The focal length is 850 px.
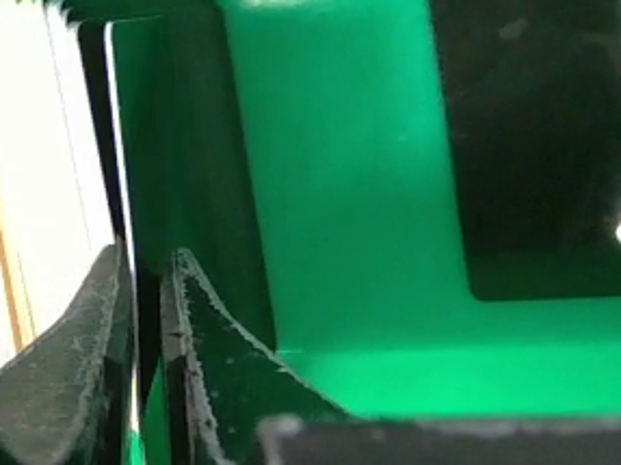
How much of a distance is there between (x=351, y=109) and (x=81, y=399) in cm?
12.2

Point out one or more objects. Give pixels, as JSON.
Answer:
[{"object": "thin dark credit card", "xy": [135, 109]}]

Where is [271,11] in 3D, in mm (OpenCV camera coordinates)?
(-9, -49, 186)

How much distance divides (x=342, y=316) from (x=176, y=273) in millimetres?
93

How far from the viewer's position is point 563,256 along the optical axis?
0.207 meters

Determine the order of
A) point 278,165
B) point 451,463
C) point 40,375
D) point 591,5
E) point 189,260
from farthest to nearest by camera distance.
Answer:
point 278,165 → point 591,5 → point 189,260 → point 40,375 → point 451,463

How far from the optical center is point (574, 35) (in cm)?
17.4

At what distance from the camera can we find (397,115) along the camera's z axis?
19.2cm

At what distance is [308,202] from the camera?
0.205m

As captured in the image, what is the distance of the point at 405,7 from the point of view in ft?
0.588

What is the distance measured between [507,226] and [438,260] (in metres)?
0.018

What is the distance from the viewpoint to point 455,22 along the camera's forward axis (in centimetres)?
17.8

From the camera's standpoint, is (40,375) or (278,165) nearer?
(40,375)

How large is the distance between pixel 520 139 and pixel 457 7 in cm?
3.3

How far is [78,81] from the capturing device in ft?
0.456

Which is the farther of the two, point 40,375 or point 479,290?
point 479,290

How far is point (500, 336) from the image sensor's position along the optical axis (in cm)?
21.7

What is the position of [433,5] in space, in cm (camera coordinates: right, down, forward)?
(2.5, -4.7, 17.8)
